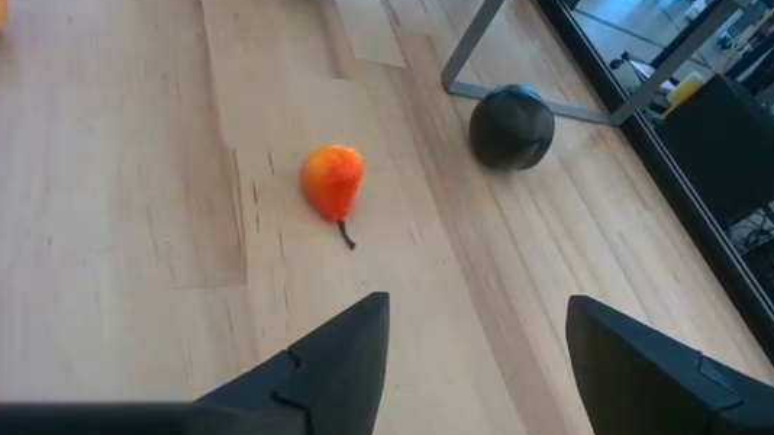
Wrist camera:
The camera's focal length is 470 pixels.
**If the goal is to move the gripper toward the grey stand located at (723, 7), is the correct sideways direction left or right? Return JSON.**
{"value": "right"}

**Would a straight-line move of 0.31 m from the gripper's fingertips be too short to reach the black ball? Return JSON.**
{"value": false}

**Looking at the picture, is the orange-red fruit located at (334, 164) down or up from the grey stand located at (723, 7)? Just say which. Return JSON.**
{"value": "down"}

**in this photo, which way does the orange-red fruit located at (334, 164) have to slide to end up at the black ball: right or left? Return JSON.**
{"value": "right"}

